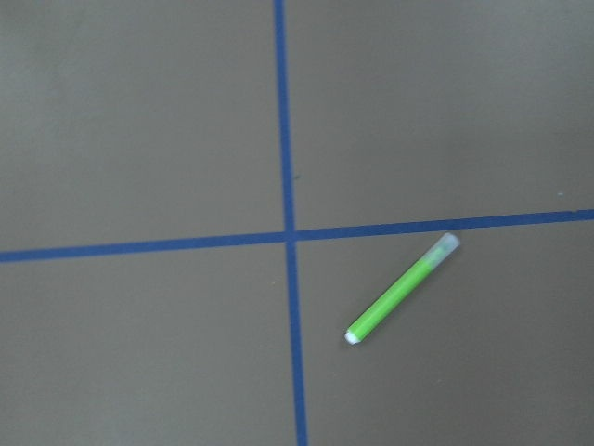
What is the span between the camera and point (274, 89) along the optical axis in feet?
1.35

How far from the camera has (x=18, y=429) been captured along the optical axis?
39.2 cm

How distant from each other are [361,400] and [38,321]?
1.005 feet

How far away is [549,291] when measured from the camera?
1.312 ft

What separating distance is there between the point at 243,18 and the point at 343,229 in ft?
0.74

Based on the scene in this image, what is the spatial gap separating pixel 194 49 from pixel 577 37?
0.37 meters

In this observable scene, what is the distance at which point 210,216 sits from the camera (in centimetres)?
40.4

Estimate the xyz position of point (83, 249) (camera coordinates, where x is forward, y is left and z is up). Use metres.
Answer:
(0.401, 0.198, -0.023)

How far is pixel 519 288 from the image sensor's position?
400 millimetres

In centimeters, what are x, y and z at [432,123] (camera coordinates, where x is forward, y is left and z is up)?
(41.0, -12.9, 9.7)

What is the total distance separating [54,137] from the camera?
40.9 centimetres

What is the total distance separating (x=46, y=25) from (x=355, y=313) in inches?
15.98

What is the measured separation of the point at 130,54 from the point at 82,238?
0.18 m

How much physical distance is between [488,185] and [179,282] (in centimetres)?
30.4

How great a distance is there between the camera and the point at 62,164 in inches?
16.05

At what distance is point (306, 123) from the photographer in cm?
41.0

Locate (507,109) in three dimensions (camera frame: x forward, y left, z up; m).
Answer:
(0.411, -0.201, 0.110)

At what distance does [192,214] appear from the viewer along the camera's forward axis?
405mm
